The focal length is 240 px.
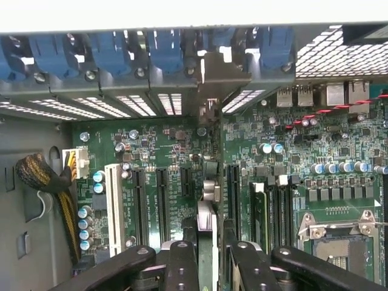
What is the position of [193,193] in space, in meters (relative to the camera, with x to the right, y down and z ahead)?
(0.000, 0.039, 0.209)

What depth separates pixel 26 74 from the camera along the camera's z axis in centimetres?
9.4

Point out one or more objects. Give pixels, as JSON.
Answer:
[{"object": "gpu", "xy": [208, 242]}]

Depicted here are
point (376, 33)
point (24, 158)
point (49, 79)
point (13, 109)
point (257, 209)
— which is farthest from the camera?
point (257, 209)

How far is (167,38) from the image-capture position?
0.083 m

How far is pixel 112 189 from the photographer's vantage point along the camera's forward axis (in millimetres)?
194

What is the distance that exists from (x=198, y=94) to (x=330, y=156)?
159mm

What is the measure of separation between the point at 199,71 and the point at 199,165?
0.119 metres

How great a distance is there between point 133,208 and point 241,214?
3.72 inches

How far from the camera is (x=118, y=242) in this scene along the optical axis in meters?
0.193

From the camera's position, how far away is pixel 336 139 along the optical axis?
8.42 inches

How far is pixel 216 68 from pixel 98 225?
172 millimetres

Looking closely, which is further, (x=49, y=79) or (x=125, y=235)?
(x=125, y=235)

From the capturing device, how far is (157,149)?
207mm

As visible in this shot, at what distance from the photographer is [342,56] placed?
0.441 ft

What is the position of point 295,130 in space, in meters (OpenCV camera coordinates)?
(0.091, -0.016, 0.211)

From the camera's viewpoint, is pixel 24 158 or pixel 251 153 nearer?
pixel 24 158

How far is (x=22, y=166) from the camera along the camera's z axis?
135 mm
